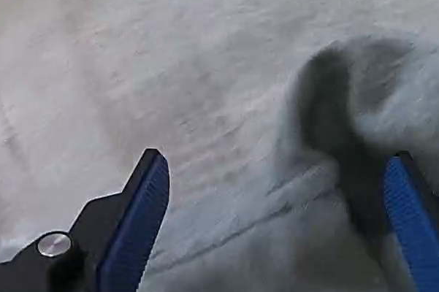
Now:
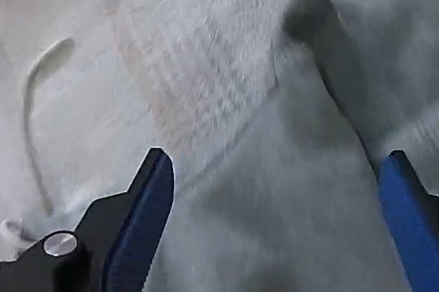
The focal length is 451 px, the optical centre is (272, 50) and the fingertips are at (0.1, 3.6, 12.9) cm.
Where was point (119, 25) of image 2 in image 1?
[82, 46]
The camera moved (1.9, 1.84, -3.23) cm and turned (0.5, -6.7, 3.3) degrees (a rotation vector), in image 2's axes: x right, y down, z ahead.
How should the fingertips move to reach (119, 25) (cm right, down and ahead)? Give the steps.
Same point in image 1: (82, 46)
Lens distortion: large, but it mostly cancels out here
Without the rotation = (82, 46) rotated by (-0.5, 6.7, -3.3) degrees = (142, 59)
Disparity in y = 59 - 25 = 34 px
Pixels from centre = 59 - 50 = 9 px
Depth = (focal length * move down - pixels from centre * move ahead) / disparity = (451 * 1.84 - 9 * (-3.23)) / 34 = (829.84 - (-29.07)) / 34 = 858.91 / 34 = 25.3 cm
Right of the camera: about -9.0 cm
Down from the camera: about -1.5 cm
From the fingertips = (right, down, depth) - fingertips = (-9.0, -1.5, 25.3) - (0.1, 3.6, 12.9) = (-9.1, -5.1, 12.4) cm
If I closed now, would that point be between the fingertips? no
